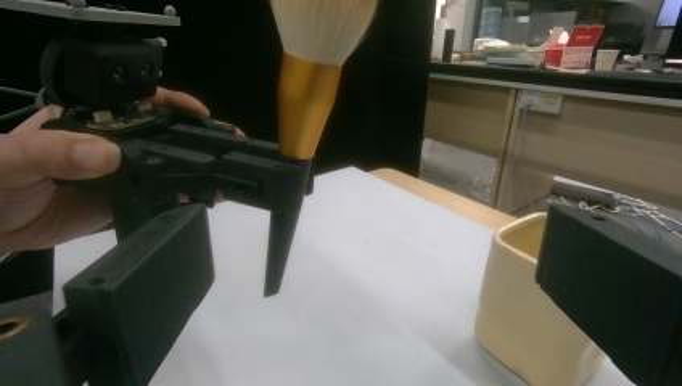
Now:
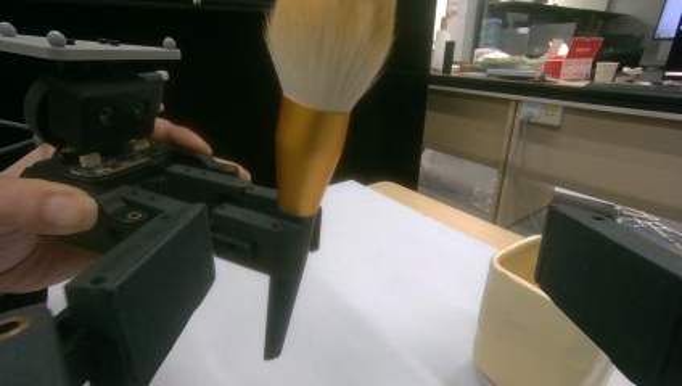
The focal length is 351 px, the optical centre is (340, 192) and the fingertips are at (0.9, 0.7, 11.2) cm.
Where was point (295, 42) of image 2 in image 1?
[298, 4]
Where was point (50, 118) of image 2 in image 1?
[66, 75]
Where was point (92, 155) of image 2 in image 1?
[104, 112]
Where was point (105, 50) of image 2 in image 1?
[117, 13]
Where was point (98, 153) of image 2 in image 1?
[109, 111]
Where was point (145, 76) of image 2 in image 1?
[148, 41]
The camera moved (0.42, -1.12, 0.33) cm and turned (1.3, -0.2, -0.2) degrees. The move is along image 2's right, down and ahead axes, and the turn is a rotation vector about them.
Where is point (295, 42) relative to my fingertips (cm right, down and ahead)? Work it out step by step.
Same point in image 1: (298, 4)
Lens distortion: small
Corrected for the turn = (298, 4) rotated by (-1.3, 0.2, 0.2) degrees = (300, 14)
Parallax in y = 14 - 42 = -28 px
Pixels from centre = 14 - 192 = -178 px
Depth = (focal length × move down - pixels from centre × move ahead) / parallax = (351 × (-1.12) - (-178) × 0.33) / (-28) = (-393.12 - (-58.74)) / (-28) = -334.38 / (-28) = 11.9 cm
Right of the camera = (x - centre x) × depth / focal length = (295 - 340) × 11.9 / 351 = -1.5 cm
Down from the camera = (y - centre y) × depth / focal length = (42 - 192) × 11.9 / 351 = -5.1 cm
From the fingertips = (right, down, depth) - fingertips = (-1.5, -5.1, 11.9) - (0.9, 0.7, 11.2) = (-2.4, -5.8, 0.7) cm
Between the fingers? no
